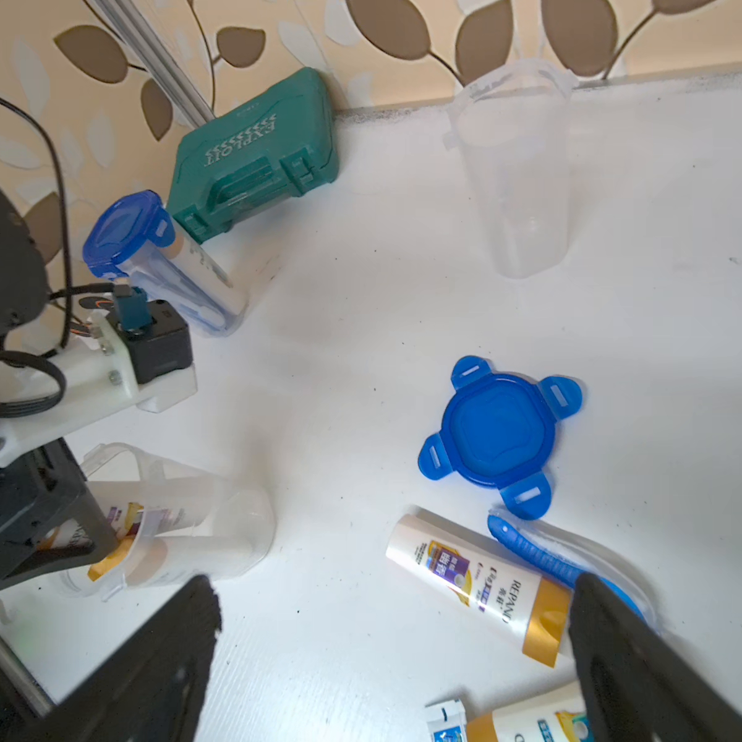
The blue toothbrush at pixel (533, 553) lies to the gripper's right.
